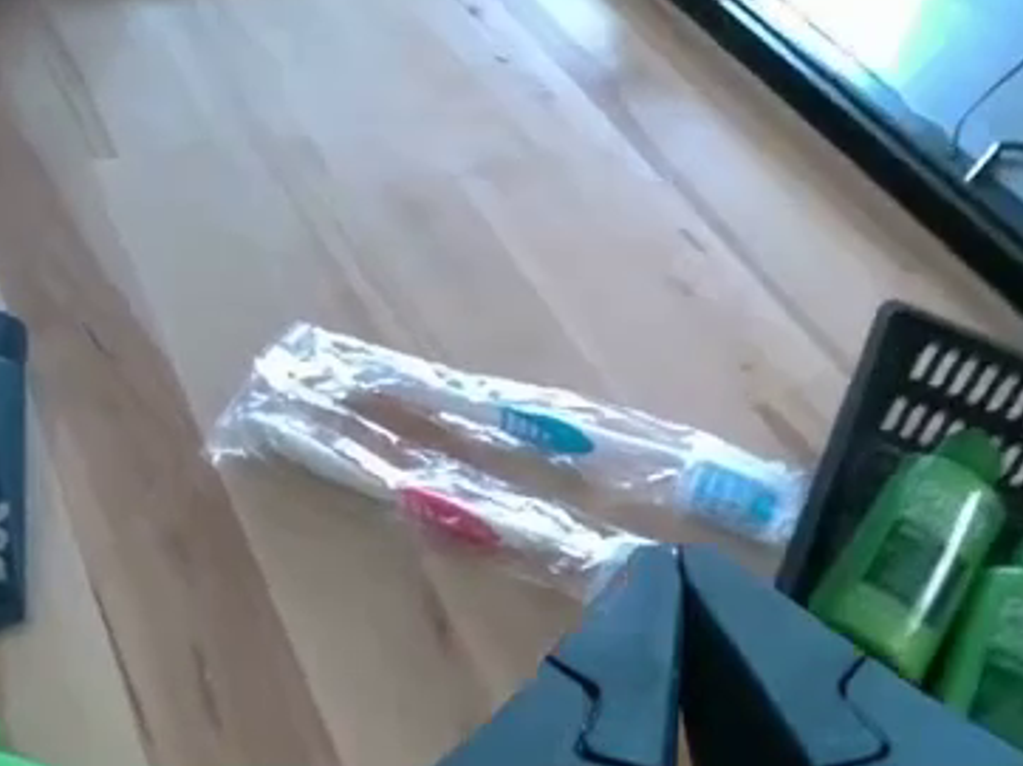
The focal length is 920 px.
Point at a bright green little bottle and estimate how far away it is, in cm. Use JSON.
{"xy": [885, 597], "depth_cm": 26.7}
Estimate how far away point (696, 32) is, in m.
0.51
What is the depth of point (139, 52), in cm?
42.6
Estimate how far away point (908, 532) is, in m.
0.28
